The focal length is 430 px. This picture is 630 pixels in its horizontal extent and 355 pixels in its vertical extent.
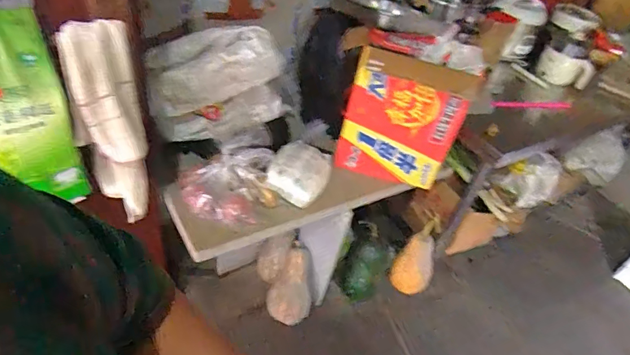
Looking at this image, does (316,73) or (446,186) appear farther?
(446,186)

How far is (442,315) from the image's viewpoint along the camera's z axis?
1687mm

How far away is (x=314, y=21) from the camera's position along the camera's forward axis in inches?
55.34

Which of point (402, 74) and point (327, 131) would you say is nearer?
point (402, 74)

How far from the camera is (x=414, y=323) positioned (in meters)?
1.657

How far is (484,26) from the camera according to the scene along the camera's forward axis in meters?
1.474

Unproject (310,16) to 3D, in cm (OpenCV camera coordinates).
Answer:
(-1.6, -52.9, 139.8)

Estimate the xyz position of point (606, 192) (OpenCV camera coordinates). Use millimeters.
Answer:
(1530, 79, 2236)

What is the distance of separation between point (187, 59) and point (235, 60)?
141 mm

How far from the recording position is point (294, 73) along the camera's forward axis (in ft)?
4.860

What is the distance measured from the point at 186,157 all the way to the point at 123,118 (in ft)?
1.532

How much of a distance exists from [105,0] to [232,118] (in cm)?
51.7

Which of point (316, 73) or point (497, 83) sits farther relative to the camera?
point (497, 83)

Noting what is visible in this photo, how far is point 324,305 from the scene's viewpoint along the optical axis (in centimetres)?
161.0

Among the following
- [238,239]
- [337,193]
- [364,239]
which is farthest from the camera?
[364,239]

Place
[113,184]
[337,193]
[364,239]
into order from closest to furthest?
[113,184]
[337,193]
[364,239]

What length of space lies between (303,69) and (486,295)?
1.169 metres

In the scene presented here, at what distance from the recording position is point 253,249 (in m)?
1.641

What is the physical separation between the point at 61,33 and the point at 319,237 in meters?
1.027

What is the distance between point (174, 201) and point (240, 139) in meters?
0.249

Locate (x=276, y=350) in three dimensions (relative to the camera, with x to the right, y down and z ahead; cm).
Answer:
(-13.5, 61.5, 151.5)

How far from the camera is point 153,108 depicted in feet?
3.552

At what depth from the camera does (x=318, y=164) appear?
1.222 meters
